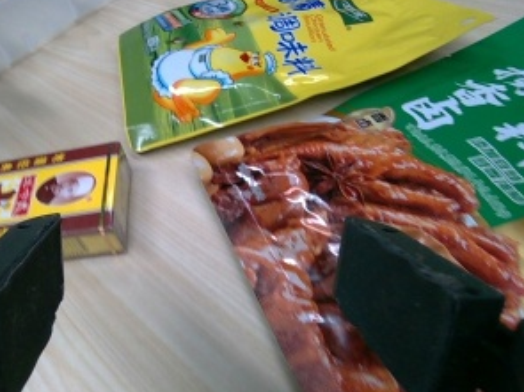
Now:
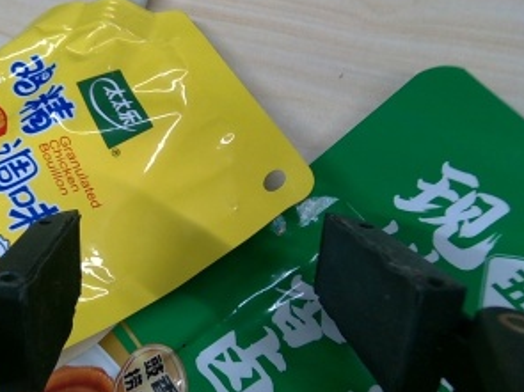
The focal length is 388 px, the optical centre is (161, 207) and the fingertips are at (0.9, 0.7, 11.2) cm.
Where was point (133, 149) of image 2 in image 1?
[359, 29]
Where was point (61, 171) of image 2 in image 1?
[313, 29]
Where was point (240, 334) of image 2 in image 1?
[432, 97]
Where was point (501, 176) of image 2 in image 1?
out of view
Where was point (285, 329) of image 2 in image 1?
[461, 98]
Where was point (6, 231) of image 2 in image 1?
[273, 50]
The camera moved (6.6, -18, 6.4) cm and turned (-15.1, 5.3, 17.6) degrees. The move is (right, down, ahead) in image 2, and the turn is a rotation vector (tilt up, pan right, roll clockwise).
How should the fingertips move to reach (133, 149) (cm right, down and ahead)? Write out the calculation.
Match in image 1: (359, 29)
Lens distortion: small
Corrected for the turn = (359, 29) rotated by (15.1, -5.3, -17.6) degrees = (261, -163)
Parallax in y = -163 - 149 = -312 px
Pixels from centre = -163 - 207 = -370 px
Depth = (focal length · move down - pixels from centre · move ahead) / parallax = (388 · (-18) - (-370) · 6.4) / (-312) = (-6984 - (-2368)) / (-312) = -4616 / (-312) = 14.8 cm
Right of the camera = (x - centre x) · depth / focal length = (133 - 161) · 14.8 / 388 = -1.1 cm
Down from the camera = (y - centre y) · depth / focal length = (149 - 207) · 14.8 / 388 = -2.2 cm
From the fingertips = (right, down, depth) - fingertips = (-1.1, -2.2, 14.8) - (0.9, 0.7, 11.2) = (-2.0, -2.9, 3.6) cm
Between the fingers? no
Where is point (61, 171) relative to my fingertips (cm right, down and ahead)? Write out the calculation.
Match in image 1: (313, 29)
Lens distortion: small
Corrected for the turn = (313, 29) rotated by (15.1, -5.3, -17.6) degrees = (211, -148)
Parallax in y = -148 - 171 = -319 px
Pixels from centre = -148 - 207 = -355 px
Depth = (focal length · move down - pixels from centre · move ahead) / parallax = (388 · (-18) - (-355) · 6.4) / (-319) = (-6984 - (-2272)) / (-319) = -4712 / (-319) = 14.8 cm
Right of the camera = (x - centre x) · depth / focal length = (61 - 161) · 14.8 / 388 = -3.8 cm
Down from the camera = (y - centre y) · depth / focal length = (171 - 207) · 14.8 / 388 = -1.4 cm
From the fingertips = (right, down, depth) - fingertips = (-3.8, -1.4, 14.8) - (0.9, 0.7, 11.2) = (-4.7, -2.1, 3.6) cm
Between the fingers? no
